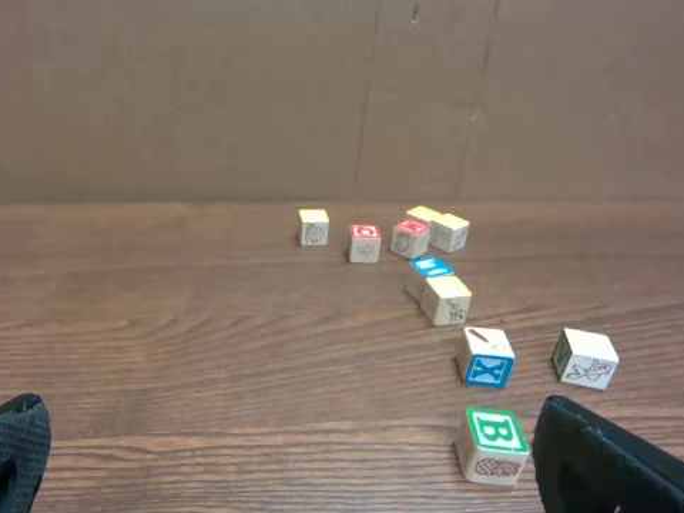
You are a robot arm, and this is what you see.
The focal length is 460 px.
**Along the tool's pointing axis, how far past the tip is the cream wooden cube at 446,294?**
0.263 m

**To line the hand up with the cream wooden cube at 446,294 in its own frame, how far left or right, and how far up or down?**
right: 0.134 m, down: 0.125 m

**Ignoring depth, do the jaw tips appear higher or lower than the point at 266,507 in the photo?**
higher

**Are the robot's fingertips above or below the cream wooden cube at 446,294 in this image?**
below

